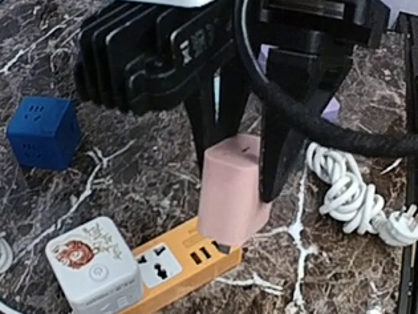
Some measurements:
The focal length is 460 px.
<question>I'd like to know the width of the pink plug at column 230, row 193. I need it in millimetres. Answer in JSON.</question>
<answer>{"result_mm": 26}</answer>
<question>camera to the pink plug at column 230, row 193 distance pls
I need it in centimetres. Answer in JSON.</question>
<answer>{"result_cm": 20.4}</answer>
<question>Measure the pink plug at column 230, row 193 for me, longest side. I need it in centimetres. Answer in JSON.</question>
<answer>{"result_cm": 5.4}</answer>
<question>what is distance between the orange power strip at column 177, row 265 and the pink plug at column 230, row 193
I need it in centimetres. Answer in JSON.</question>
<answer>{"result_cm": 19.0}</answer>
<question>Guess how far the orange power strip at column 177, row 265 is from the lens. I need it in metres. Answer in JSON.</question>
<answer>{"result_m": 0.378}</answer>
